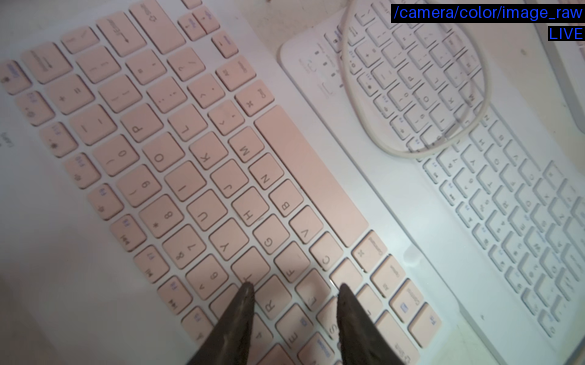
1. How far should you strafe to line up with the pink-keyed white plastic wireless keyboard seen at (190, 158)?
For the pink-keyed white plastic wireless keyboard seen at (190, 158): 0.051 m to the left.
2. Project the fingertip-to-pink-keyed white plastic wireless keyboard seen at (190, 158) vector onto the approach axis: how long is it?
0.032 m forward.
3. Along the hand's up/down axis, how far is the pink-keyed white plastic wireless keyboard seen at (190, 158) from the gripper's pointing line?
Move 0.051 m up.
